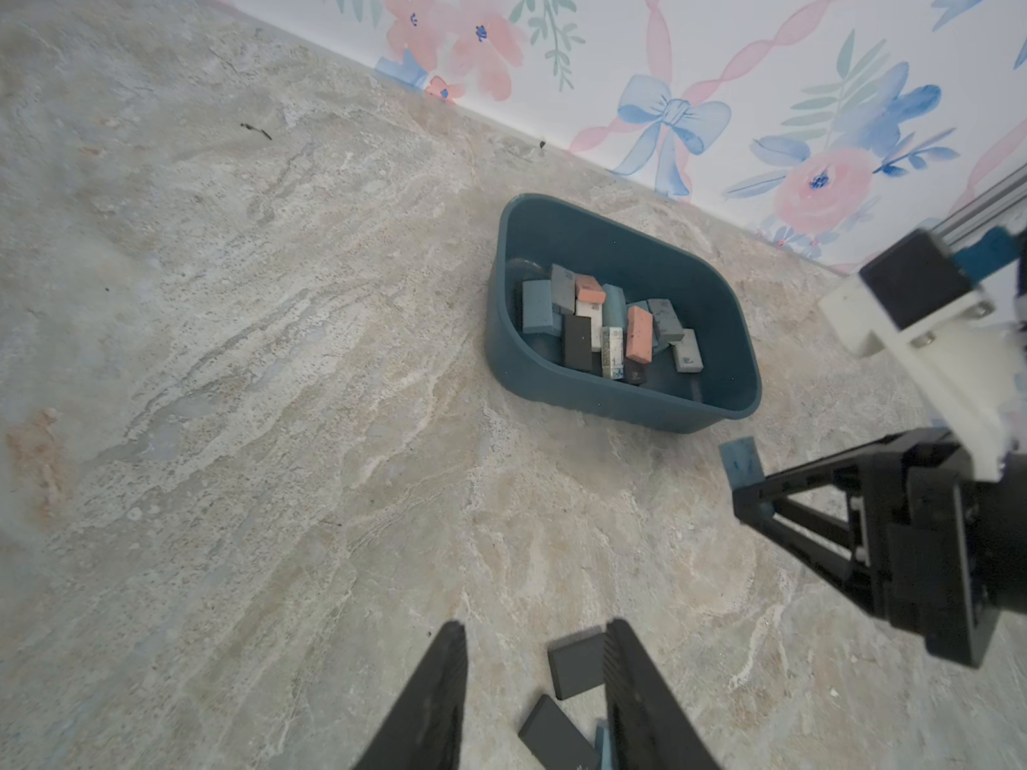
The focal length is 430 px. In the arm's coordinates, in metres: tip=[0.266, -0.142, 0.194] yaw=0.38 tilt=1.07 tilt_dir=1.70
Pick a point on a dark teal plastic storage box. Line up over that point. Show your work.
Dark teal plastic storage box: at (596, 399)
Spot straight below the gripper: (400, 656)
Gap right in the picture ~ 0.111 m
Gap up in the picture ~ 0.156 m
Picture right, in the arm's axes = (cos(yaw), sin(yaw)) = (cos(0.38), sin(0.38)) = (0.929, 0.371)
Picture up, in the arm's axes = (-sin(yaw), cos(yaw)) = (-0.371, 0.929)
Move = gap right * picture right + gap up * picture up = 0.111 * (0.929, 0.371) + 0.156 * (-0.371, 0.929) = (0.045, 0.186) m
Goal = tip + move = (0.266, -0.142) + (0.045, 0.186) = (0.311, 0.044) m
Length of the move = sqrt(0.045**2 + 0.186**2) = 0.191 m
Already lined up (within 0.02 m)? 0.191 >= 0.02, so no
